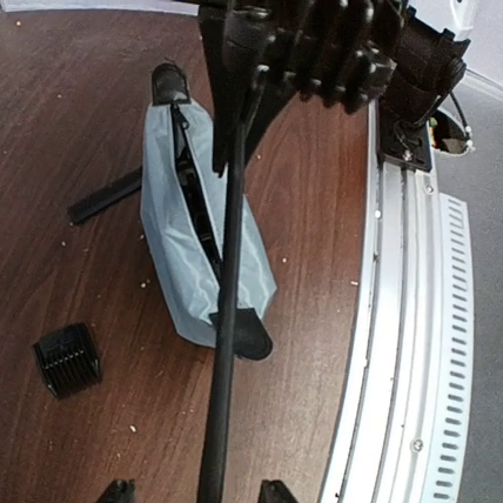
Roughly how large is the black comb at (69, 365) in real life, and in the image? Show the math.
True size ≈ 5.4 cm
Endpoints: (56, 330), (79, 391)
Apparent size = sqrt((79 - 56)^2 + (391 - 330)^2) = 65 px
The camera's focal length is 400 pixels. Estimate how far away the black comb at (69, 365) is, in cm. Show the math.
Depth = focal length * true size / apparent size = 400 * 5.4 / 65 = 33.2 cm
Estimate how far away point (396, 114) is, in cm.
41.2
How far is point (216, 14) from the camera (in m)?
0.115
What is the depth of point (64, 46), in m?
0.498
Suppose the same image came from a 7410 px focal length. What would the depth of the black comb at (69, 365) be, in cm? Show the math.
Depth = focal length * true size / apparent size = 7410 * 5.4 / 65 = 615.6 cm
